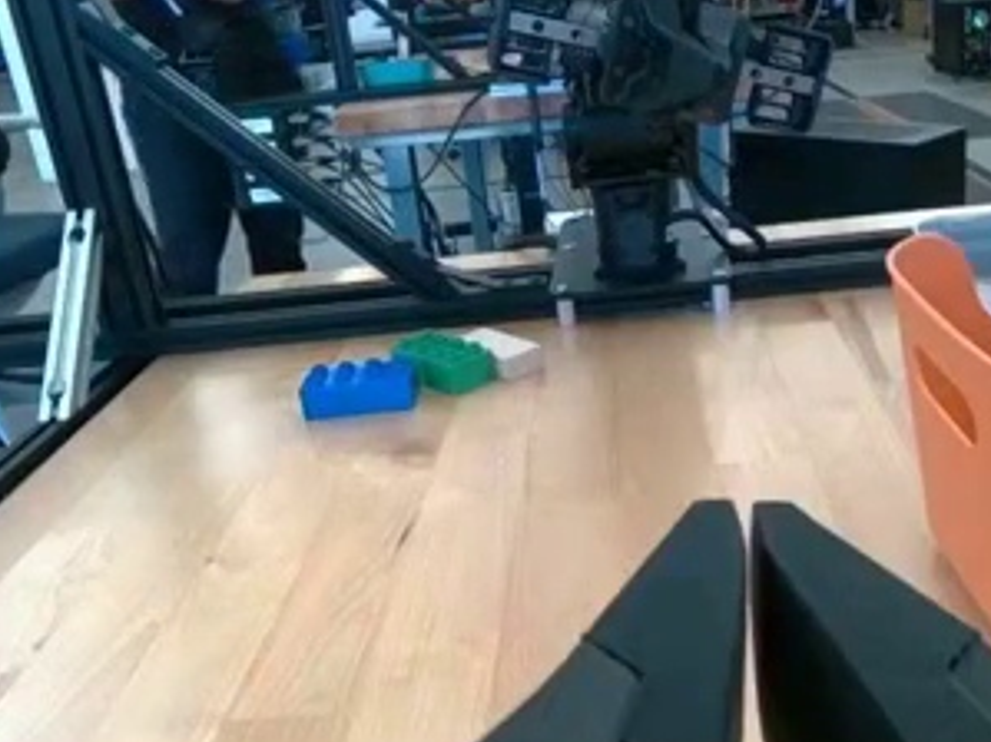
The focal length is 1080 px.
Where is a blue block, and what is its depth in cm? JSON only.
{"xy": [356, 385], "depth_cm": 62.2}
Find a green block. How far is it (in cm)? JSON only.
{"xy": [452, 362], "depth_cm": 63.7}
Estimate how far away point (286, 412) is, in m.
0.632
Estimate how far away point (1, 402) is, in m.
0.697
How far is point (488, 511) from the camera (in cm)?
49.6
